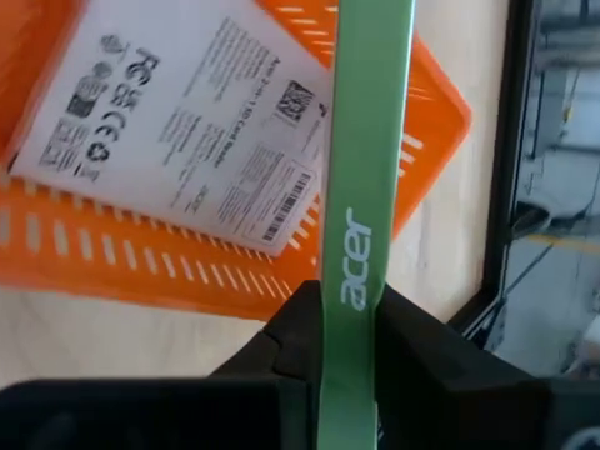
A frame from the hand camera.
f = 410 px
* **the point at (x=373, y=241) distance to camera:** 8 centimeters.
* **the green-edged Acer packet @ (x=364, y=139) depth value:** 8 centimeters.
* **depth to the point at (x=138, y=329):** 18 centimeters.
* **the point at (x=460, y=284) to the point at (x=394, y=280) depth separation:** 10 centimeters.
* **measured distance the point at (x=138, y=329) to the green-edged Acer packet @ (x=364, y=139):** 14 centimeters.
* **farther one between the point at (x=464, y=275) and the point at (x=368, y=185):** The point at (x=464, y=275).
